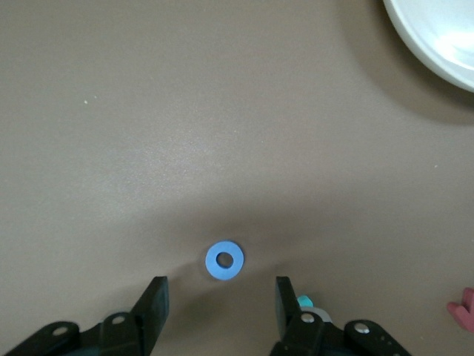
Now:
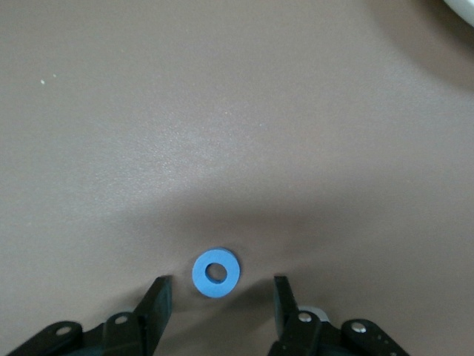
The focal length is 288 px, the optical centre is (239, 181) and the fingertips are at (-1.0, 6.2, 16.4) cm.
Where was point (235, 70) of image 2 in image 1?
[243, 96]
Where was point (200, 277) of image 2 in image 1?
[212, 263]
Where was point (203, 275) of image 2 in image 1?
[214, 262]
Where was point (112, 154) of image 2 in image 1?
[141, 163]
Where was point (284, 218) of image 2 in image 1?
[279, 217]
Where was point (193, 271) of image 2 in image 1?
[206, 259]
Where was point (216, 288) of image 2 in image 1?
[225, 272]
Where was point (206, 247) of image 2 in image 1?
[216, 239]
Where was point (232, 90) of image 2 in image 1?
[239, 112]
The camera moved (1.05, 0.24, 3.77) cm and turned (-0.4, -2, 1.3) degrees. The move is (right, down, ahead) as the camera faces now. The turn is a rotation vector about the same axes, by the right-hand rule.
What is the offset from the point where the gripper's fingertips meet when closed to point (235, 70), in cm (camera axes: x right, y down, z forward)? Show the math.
Match in image 1: (243, 96)
Lens distortion: small
Corrected for the turn = (243, 96) rotated by (0.4, 2, -1.3) degrees = (251, 94)
Shift in y = 94 - 70 = 24 px
Pixels from centre = 94 - 181 = -87 px
Depth = (focal length × move down - pixels from centre × move ahead) / shift = (288 × 0.24 - (-87) × 3.77) / 24 = (69.12 - (-327.99)) / 24 = 397.11 / 24 = 16.5 cm
Right of the camera = (x - centre x) × depth / focal length = (235 - 239) × 16.5 / 288 = -0.2 cm
Down from the camera = (y - centre y) × depth / focal length = (70 - 181) × 16.5 / 288 = -6.4 cm
Offset = (right, down, depth) - fingertips = (-0.2, -6.4, 16.5) - (-1.0, 6.2, 16.4) = (0.8, -12.6, 0.1) cm
If I closed now, would that point be between the fingertips? no
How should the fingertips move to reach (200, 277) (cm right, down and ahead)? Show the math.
Match in image 1: (212, 263)
Lens distortion: small
Corrected for the turn = (212, 263) rotated by (0.4, 2, -1.3) degrees = (224, 261)
Shift in x = 224 - 200 = 24 px
Pixels from centre = 224 - 239 = -15 px
Depth = (focal length × move right - pixels from centre × move ahead) / shift = (288 × 1.05 - (-15) × 3.77) / 24 = (302.4 - (-56.55)) / 24 = 358.95 / 24 = 15.0 cm
Right of the camera = (x - centre x) × depth / focal length = (200 - 239) × 15.0 / 288 = -2.0 cm
Down from the camera = (y - centre y) × depth / focal length = (277 - 181) × 15.0 / 288 = 5.0 cm
Offset = (right, down, depth) - fingertips = (-2.0, 5.0, 15.0) - (-1.0, 6.2, 16.4) = (-1.0, -1.2, -1.4) cm
If I closed now, would that point be between the fingertips? maybe
